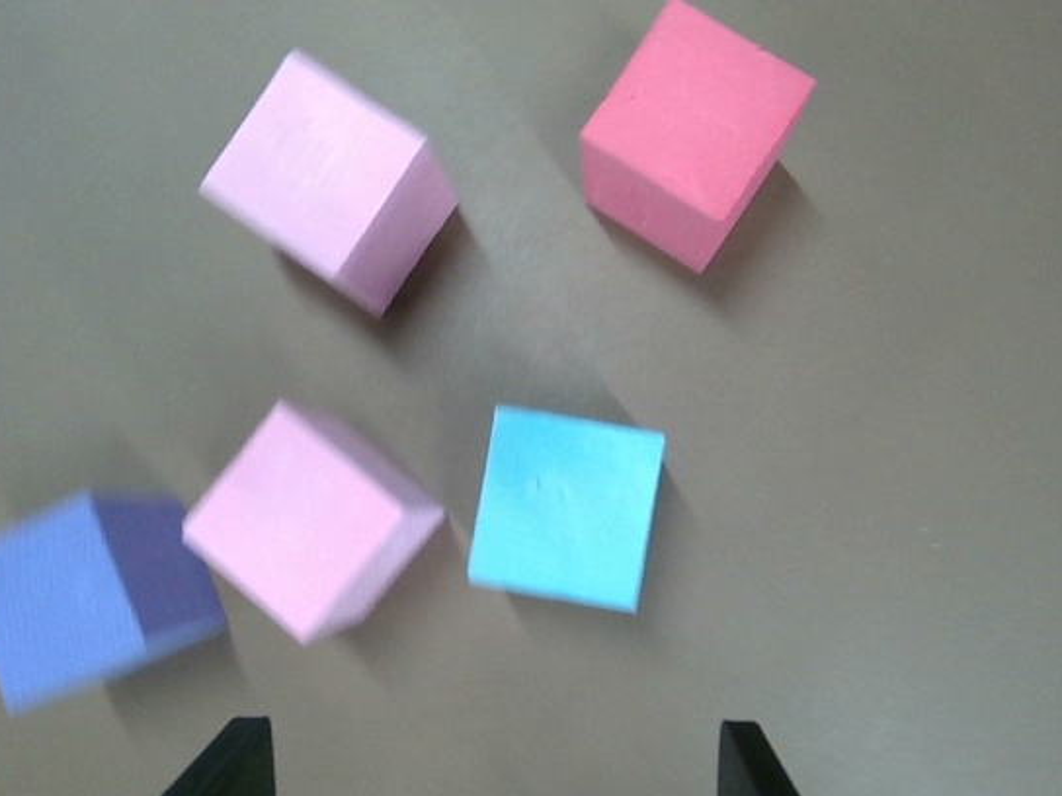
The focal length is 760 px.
The estimated width of the light blue block at (567, 510) is 60 millimetres.
The distance from the red block at (697, 131) to the pink block at (309, 517) is 192 millimetres.
The distance from the blurred blue-purple block at (84, 597) to the light blue block at (567, 510) is 181 millimetres.
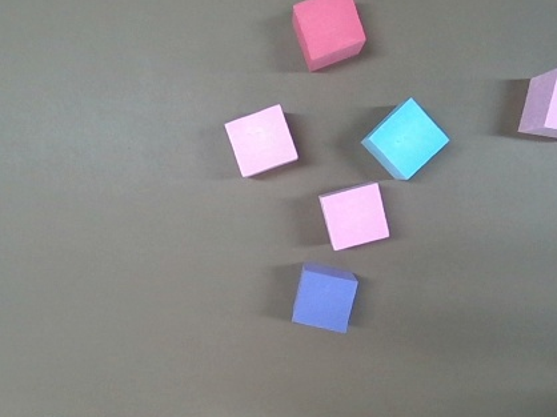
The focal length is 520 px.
The estimated width of the purple block is 65 millimetres.
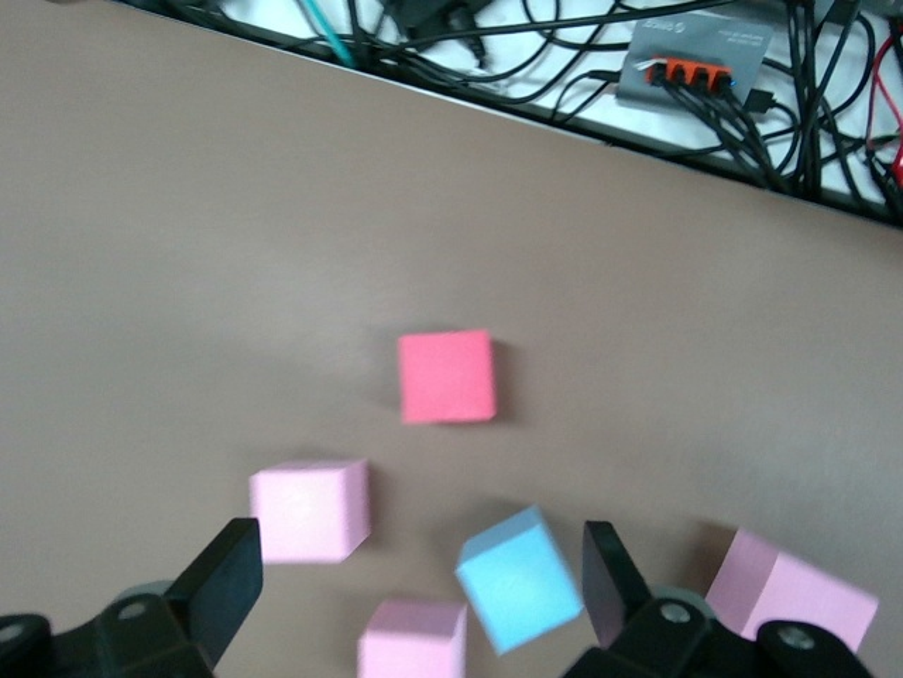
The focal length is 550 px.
The estimated width of the blue block at (519, 579) is 66 millimetres.
